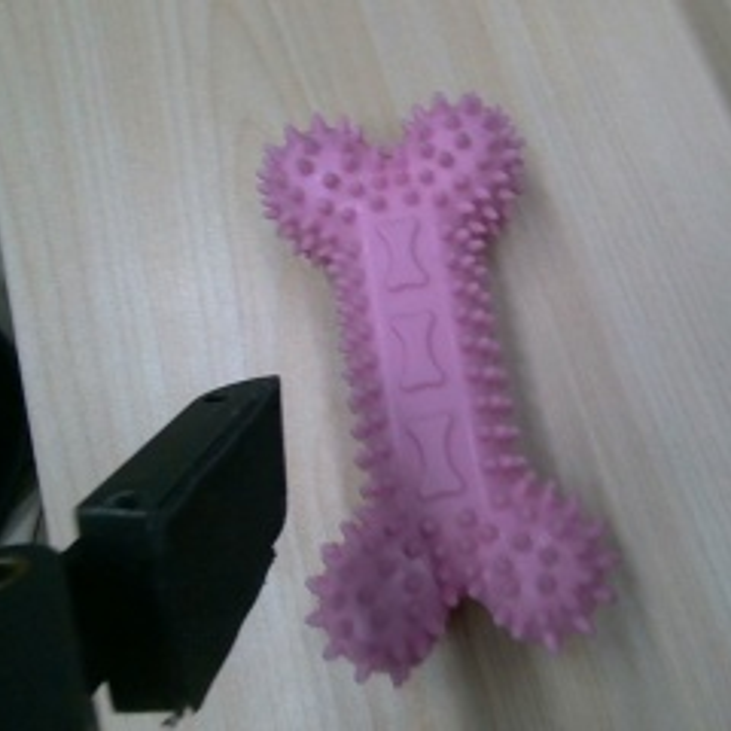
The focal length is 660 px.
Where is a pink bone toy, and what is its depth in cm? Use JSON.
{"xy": [388, 214], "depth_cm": 13.8}
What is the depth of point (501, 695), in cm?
13.9
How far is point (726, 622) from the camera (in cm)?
14.1
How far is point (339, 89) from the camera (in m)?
0.18
